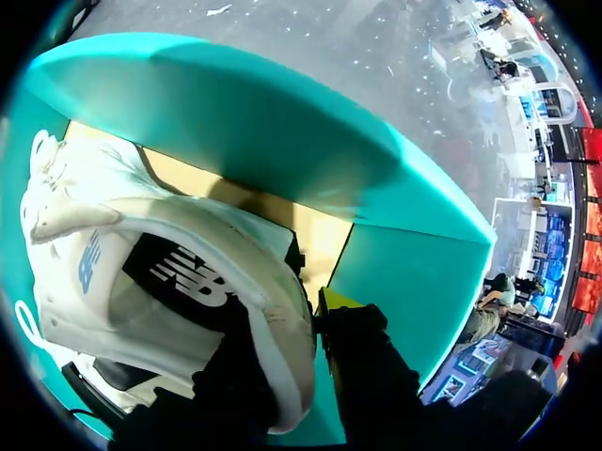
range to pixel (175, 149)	4 inches
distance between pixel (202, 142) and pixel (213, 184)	3 inches
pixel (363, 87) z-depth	8 inches
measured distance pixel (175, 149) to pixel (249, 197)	3 inches
